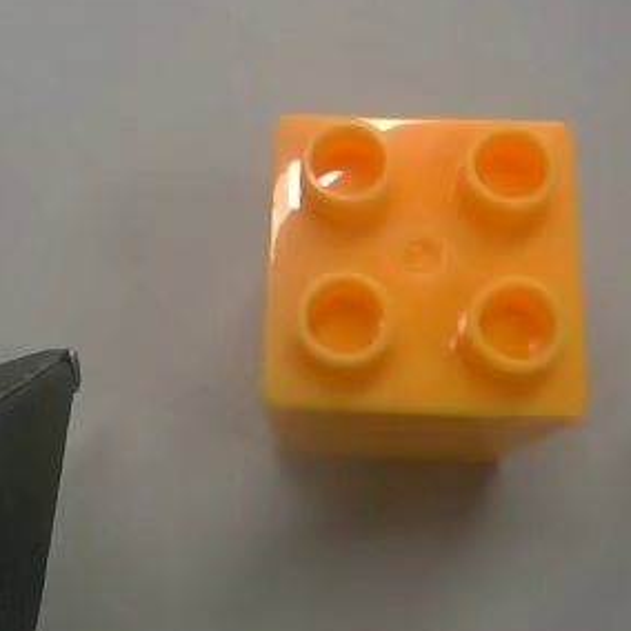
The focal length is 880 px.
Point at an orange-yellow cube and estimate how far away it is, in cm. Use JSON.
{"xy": [425, 287], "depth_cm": 9.4}
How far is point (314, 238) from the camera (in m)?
0.096
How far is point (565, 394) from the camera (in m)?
0.089
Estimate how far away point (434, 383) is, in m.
0.091
